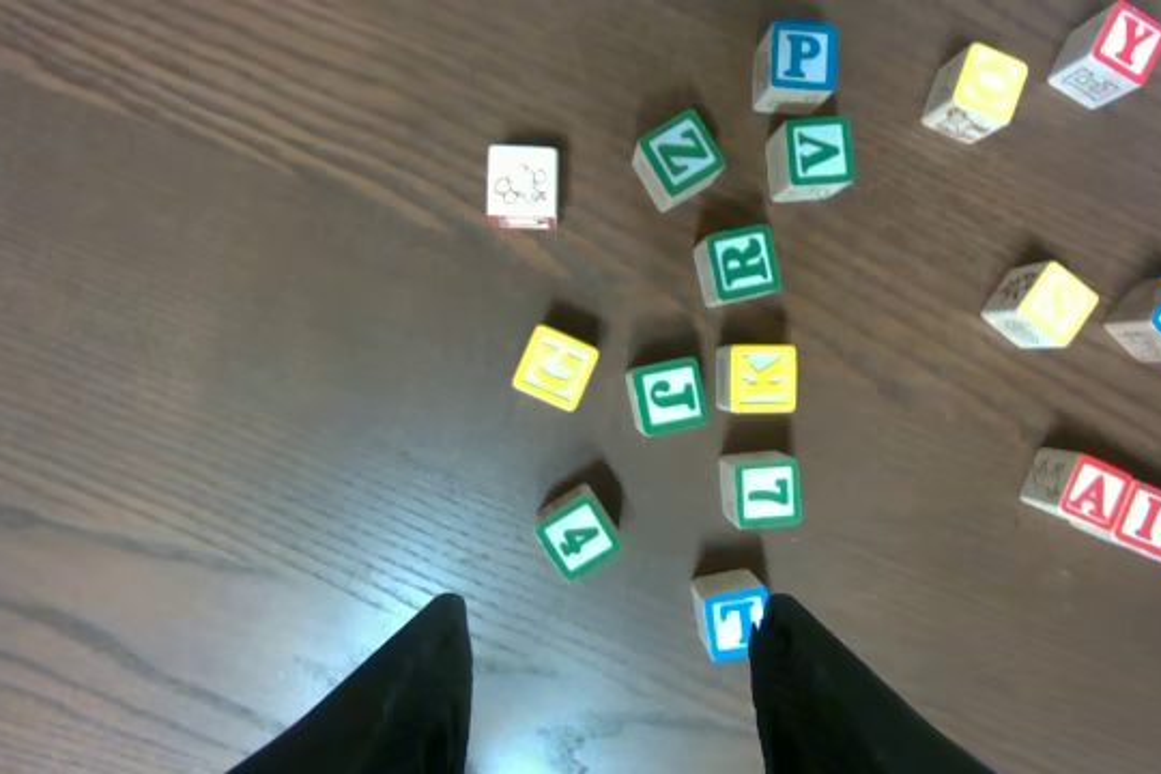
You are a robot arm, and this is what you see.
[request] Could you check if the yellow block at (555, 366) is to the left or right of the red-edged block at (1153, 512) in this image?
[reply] left
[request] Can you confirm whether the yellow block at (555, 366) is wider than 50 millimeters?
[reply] no
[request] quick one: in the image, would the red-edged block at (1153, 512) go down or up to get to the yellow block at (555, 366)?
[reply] up
